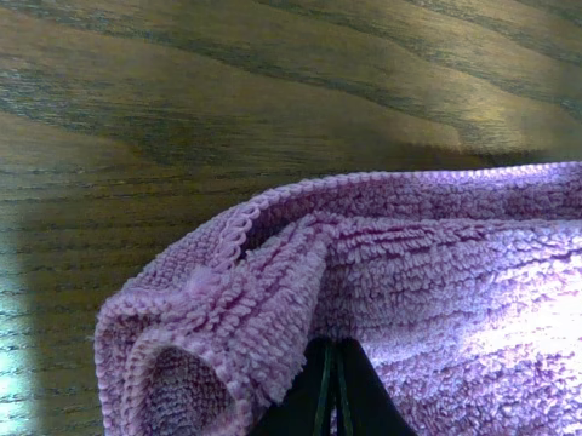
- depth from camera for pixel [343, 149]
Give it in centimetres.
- 9.3 cm
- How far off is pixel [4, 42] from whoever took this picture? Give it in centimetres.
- 7.3 cm
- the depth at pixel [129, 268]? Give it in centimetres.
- 8.3 cm
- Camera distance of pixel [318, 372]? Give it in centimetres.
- 7.3 cm
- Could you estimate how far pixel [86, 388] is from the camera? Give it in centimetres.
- 8.4 cm
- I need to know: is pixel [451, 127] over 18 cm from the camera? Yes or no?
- no
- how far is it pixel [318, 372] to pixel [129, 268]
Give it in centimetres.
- 4.3 cm
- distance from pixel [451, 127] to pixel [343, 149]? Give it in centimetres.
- 3.2 cm
